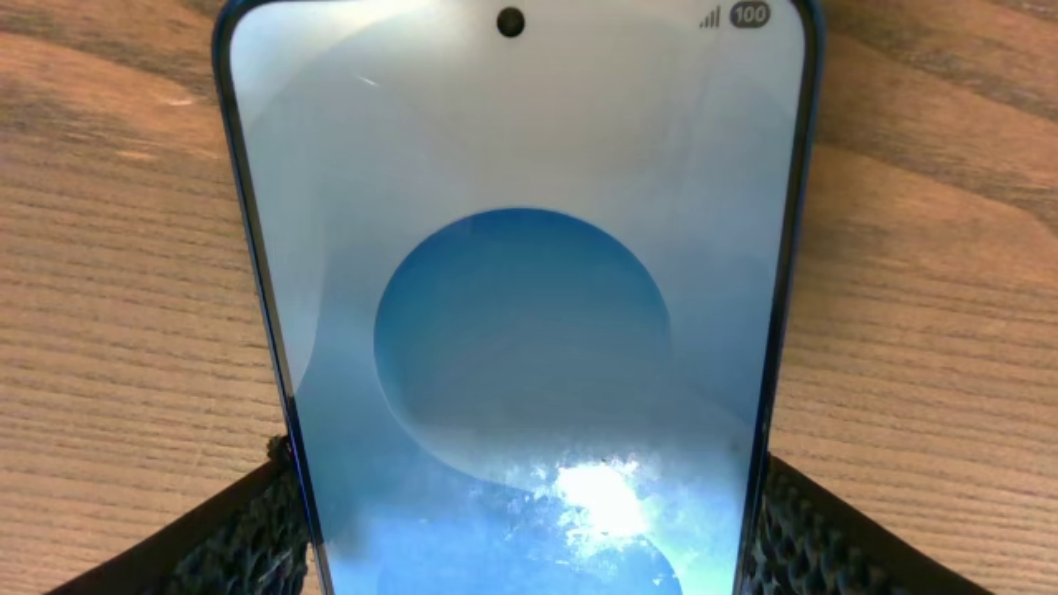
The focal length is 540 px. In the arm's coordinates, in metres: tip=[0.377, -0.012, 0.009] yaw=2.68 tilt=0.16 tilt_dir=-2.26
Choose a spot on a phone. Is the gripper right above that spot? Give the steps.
Phone: at (523, 162)
Where the gripper would land: (528, 488)
Error right in the picture ~ -0.002 m
Error up in the picture ~ 0.057 m
Picture right, in the arm's axes = (cos(yaw), sin(yaw)) = (cos(2.68), sin(2.68)) = (-0.895, 0.445)
Picture up, in the arm's axes = (-sin(yaw), cos(yaw)) = (-0.445, -0.895)
Move = error right * picture right + error up * picture up = -0.002 * (-0.895, 0.445) + 0.057 * (-0.445, -0.895) = (-0.024, -0.052) m
New position = tip + move = (0.377, -0.012) + (-0.024, -0.052) = (0.353, -0.064) m
Length of the move = sqrt((-0.024)**2 + (-0.052)**2) = 0.057 m
Lined up (within 0.02 m)? 0.057 >= 0.02, so no
